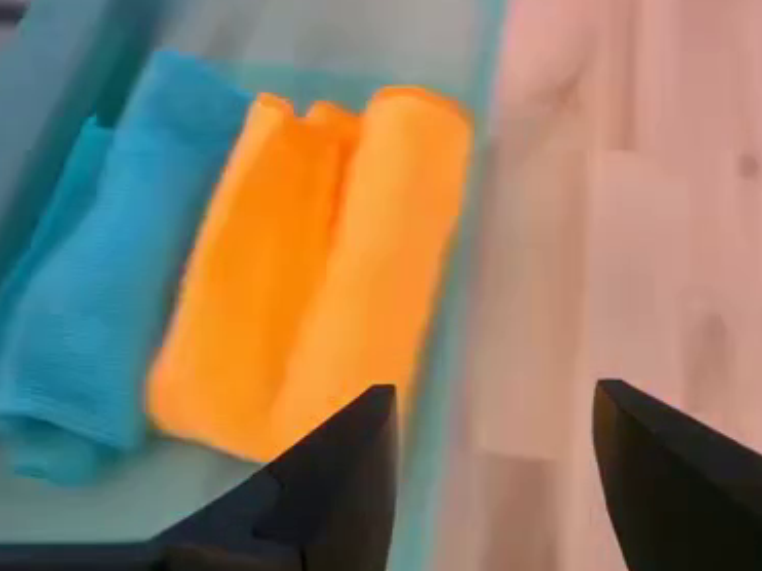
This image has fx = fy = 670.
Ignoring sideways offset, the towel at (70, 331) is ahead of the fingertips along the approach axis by 0.119 meters.
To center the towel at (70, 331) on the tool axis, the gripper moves 0.138 meters left and 0.037 meters down.
